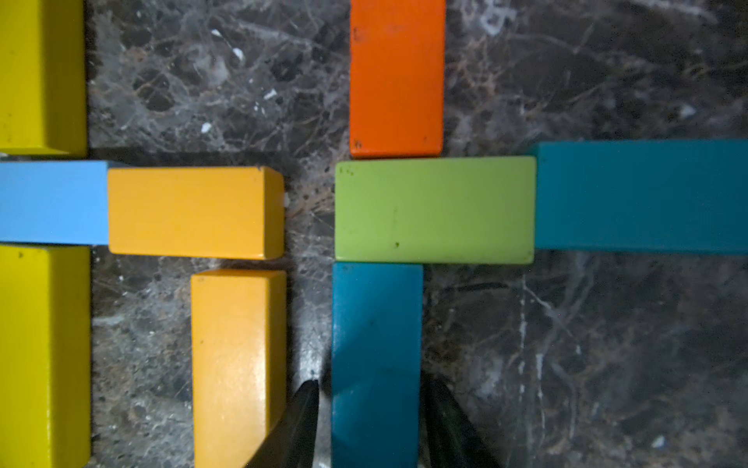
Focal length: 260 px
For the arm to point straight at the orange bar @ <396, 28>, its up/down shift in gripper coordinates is 0.11 metres up.
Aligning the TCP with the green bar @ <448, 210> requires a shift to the right.
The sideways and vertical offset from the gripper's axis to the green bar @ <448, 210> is 0.02 metres right and 0.06 metres up.
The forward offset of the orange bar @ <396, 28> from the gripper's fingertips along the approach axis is 0.04 metres.
